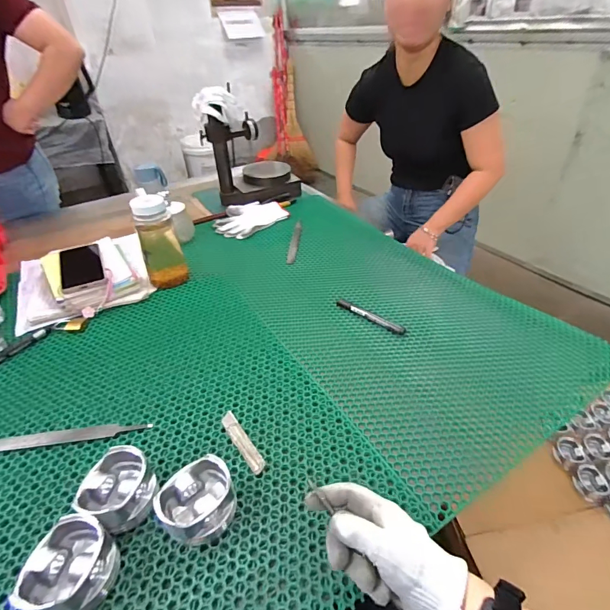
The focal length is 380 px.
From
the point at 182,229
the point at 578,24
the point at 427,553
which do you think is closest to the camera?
the point at 427,553

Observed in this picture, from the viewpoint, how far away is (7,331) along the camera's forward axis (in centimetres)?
68.9

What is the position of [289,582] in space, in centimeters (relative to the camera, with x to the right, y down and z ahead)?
(-1.4, 26.9, 36.3)

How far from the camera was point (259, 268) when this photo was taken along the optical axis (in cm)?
85.4

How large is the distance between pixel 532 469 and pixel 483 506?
0.17 m

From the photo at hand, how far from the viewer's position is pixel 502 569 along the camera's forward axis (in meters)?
0.90

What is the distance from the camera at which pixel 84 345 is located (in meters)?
0.66

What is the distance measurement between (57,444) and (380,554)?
43.2 cm

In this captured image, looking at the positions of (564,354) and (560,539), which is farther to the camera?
(560,539)

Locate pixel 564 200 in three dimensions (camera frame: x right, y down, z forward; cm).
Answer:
(128.1, -51.7, 184.1)

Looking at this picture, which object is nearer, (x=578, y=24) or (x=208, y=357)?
(x=208, y=357)

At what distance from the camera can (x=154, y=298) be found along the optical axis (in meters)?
0.76

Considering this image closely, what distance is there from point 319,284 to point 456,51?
70.2 centimetres

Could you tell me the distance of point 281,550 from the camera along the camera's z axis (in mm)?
386

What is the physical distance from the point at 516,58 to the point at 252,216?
63.88 inches

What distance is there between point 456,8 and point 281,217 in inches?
65.11

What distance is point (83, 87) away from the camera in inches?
76.51

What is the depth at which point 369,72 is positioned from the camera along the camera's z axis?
3.627 feet

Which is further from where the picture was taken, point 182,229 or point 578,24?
point 578,24

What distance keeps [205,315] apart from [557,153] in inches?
74.28

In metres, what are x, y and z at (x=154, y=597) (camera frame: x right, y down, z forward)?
(-0.143, 0.279, 0.362)

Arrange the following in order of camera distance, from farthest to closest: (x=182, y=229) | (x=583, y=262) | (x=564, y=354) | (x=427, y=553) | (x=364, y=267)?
(x=583, y=262), (x=182, y=229), (x=364, y=267), (x=564, y=354), (x=427, y=553)

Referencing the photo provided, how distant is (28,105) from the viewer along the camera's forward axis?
1010 millimetres
